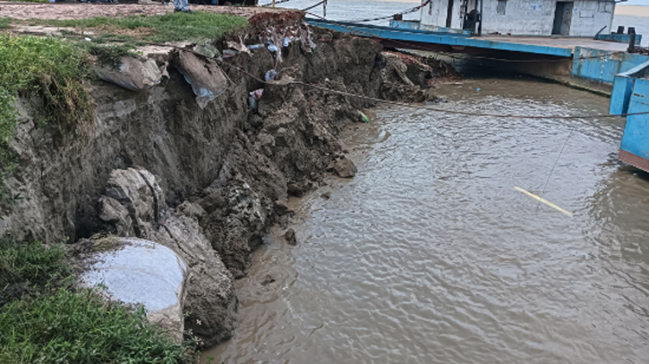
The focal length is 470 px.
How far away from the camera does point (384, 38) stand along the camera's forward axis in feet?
73.1

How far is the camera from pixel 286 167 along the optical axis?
9586 millimetres

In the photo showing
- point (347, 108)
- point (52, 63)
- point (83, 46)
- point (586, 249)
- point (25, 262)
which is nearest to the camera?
point (25, 262)

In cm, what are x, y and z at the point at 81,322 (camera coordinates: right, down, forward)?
(-159, 92, 305)

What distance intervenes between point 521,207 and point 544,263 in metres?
1.97

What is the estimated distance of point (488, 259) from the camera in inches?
281

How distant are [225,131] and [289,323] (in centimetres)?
387

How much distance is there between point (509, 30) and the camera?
82.6 feet

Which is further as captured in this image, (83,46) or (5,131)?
(83,46)

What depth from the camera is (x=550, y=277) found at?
6.72 metres

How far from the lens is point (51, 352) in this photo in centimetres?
280

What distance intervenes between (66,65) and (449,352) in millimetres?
5191

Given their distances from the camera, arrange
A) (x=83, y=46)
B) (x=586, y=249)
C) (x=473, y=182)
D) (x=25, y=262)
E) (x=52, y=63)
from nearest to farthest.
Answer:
(x=25, y=262) < (x=52, y=63) < (x=83, y=46) < (x=586, y=249) < (x=473, y=182)

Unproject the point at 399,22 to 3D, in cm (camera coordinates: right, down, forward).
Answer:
(471, -997, 2920)

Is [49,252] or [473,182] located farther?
[473,182]

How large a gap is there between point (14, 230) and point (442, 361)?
14.5 ft

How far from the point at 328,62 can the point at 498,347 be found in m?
11.1

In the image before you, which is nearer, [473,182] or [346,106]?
[473,182]

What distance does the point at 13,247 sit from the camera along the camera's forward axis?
3.59 metres

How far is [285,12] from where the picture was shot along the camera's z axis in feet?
41.9

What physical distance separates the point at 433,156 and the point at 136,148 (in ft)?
24.5

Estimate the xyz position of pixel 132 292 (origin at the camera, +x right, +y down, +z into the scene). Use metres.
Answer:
(-1.48, 0.85, 3.58)

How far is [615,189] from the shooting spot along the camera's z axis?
9.89 meters
